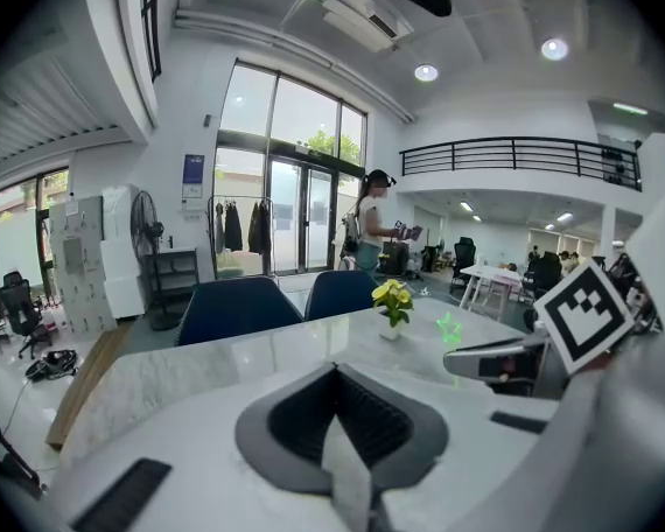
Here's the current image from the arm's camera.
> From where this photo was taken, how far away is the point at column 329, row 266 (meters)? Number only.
4.208
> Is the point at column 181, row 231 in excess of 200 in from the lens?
No
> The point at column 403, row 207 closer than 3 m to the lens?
No
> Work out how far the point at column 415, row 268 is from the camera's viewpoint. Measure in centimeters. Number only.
462.7
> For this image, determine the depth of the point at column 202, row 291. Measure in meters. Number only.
0.529
